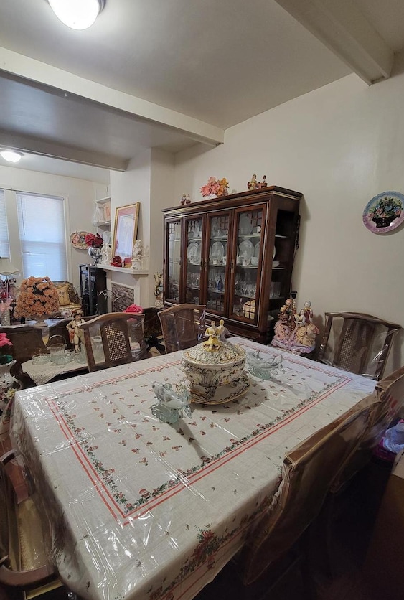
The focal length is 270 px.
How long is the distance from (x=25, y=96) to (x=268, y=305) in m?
2.80

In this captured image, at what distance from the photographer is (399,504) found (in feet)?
3.21

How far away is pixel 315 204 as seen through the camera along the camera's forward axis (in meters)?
2.25

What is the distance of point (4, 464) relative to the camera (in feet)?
3.47

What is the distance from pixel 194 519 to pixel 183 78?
2715 millimetres

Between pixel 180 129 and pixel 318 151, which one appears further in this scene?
pixel 180 129

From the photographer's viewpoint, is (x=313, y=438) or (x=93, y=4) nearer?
(x=313, y=438)

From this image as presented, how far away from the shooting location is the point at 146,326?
2.99 metres

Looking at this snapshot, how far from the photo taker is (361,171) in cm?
198

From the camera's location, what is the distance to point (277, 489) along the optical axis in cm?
77

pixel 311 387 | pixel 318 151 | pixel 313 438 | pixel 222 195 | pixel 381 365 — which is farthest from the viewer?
pixel 222 195

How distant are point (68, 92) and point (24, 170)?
3506mm

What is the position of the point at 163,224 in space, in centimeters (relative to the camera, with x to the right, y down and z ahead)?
(-50, -96, 363)

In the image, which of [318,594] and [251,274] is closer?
[318,594]

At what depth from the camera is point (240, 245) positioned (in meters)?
2.48

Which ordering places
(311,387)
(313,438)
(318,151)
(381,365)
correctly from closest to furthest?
(313,438) → (311,387) → (381,365) → (318,151)

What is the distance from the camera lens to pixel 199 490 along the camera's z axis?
71 cm

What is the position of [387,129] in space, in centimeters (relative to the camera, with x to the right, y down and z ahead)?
(122, -111, 185)

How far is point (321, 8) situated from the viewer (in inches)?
54.4

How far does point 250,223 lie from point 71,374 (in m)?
1.87

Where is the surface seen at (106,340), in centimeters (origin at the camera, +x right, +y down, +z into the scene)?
(-58, 25, 166)

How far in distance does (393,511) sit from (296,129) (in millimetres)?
2617

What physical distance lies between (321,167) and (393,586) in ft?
8.17
